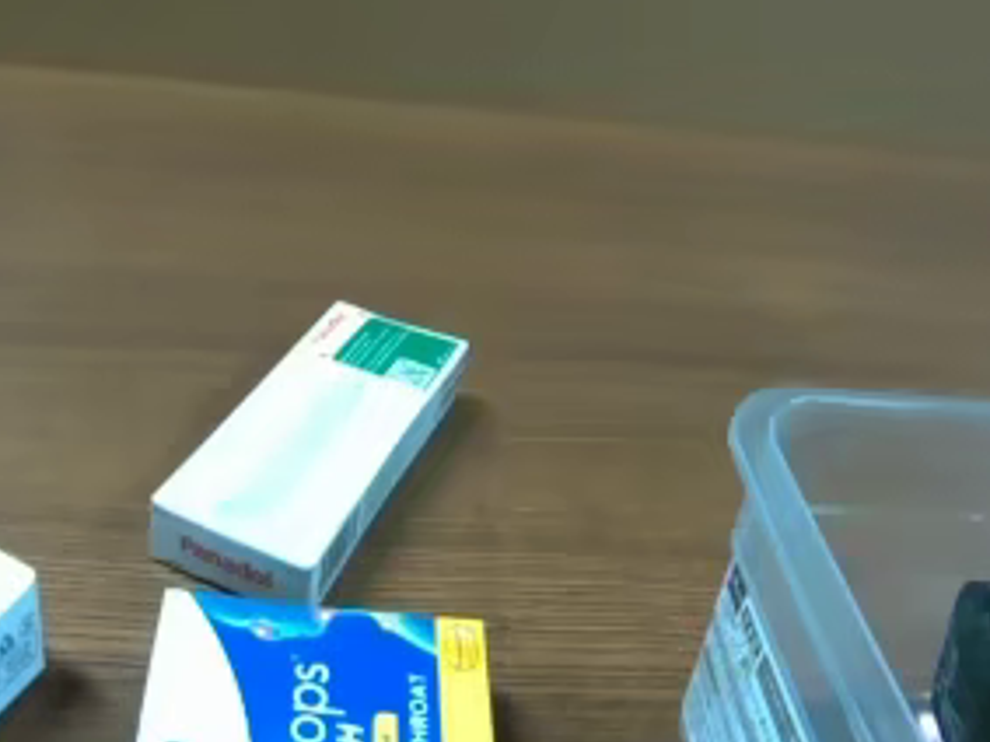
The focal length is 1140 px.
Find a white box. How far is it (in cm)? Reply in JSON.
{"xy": [264, 512], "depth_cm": 30.5}
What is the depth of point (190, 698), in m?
0.24
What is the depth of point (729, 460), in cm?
39.0
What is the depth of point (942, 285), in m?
0.53
